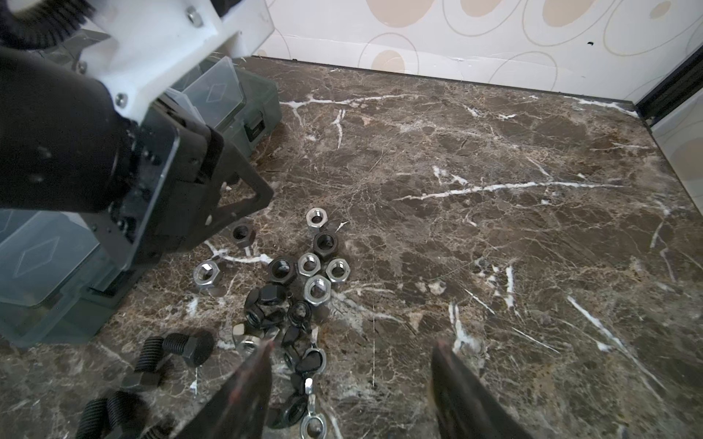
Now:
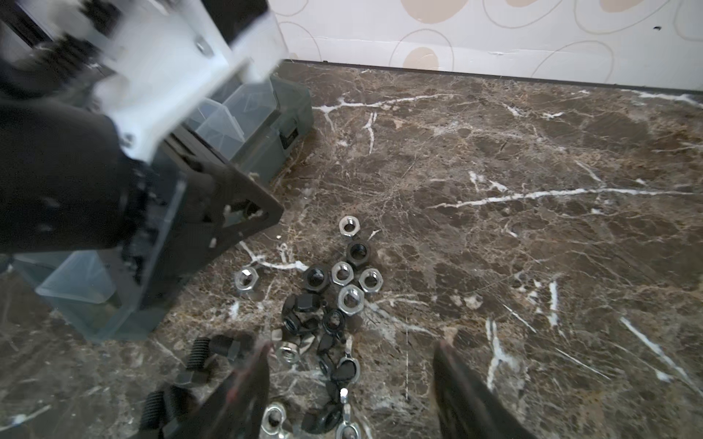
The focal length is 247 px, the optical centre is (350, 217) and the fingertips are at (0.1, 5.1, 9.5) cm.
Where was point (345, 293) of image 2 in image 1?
[311, 284]
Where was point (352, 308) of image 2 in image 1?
[318, 298]
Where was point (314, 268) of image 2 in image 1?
[280, 260]
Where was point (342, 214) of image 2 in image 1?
[310, 207]
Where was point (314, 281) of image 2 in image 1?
[280, 273]
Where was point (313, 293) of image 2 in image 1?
[278, 285]
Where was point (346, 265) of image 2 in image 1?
[313, 256]
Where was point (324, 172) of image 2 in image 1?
[292, 165]
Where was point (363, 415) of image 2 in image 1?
[329, 405]
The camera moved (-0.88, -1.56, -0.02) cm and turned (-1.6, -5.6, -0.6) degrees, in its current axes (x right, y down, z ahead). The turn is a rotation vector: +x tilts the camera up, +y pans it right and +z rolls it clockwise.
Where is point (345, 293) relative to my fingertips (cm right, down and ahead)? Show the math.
Same point in image 1: (311, 284)
Lens distortion: small
Without the rotation = (311, 284) rotated by (1.6, 5.6, 0.6) degrees = (335, 276)
Shift in y = 276 - 293 = -17 px
Pixels from centre = 276 - 217 = 59 px
Depth = (focal length * move down - pixels from centre * move ahead) / shift = (247 * (-1.56) - 59 * (-0.02)) / (-17) = (-385.32 - (-1.18)) / (-17) = -384.14 / (-17) = 22.6 cm
Right of the camera ~ -0.5 cm
Down from the camera ~ 6.5 cm
Offset = (right, down, depth) - fingertips = (-0.5, 6.5, 22.6) - (0.1, 5.1, 9.5) = (-0.6, 1.4, 13.1) cm
Would closing now pinch that exact spot? no
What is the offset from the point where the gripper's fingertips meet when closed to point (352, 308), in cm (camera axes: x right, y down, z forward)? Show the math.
Same point in image 1: (318, 298)
Lens distortion: small
Without the rotation = (318, 298) rotated by (1.6, 5.6, 0.6) degrees = (342, 290)
Shift in y = 290 - 308 = -18 px
Pixels from centre = 290 - 217 = 73 px
Depth = (focal length * move down - pixels from centre * move ahead) / shift = (247 * (-1.56) - 73 * (-0.02)) / (-18) = (-385.32 - (-1.46)) / (-18) = -383.86 / (-18) = 21.3 cm
Right of the camera ~ 0.2 cm
Down from the camera ~ 7.3 cm
Offset = (right, down, depth) - fingertips = (0.2, 7.3, 21.3) - (0.1, 5.1, 9.5) = (0.1, 2.2, 11.8) cm
Would closing now pinch that exact spot? no
